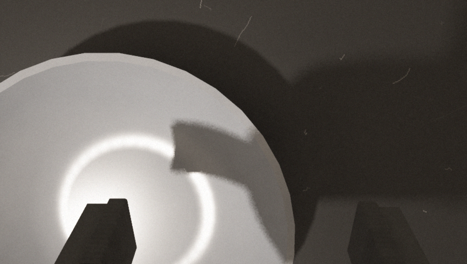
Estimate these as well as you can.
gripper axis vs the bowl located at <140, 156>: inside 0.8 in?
No
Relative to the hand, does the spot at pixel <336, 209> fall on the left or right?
Right
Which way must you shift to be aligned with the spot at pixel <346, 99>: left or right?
Right
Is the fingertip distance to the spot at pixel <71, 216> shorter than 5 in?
Yes
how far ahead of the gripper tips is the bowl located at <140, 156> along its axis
1.9 in
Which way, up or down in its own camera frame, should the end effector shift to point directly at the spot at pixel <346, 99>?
Up
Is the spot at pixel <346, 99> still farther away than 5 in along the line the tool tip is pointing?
No
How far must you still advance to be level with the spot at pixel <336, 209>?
1.7 in
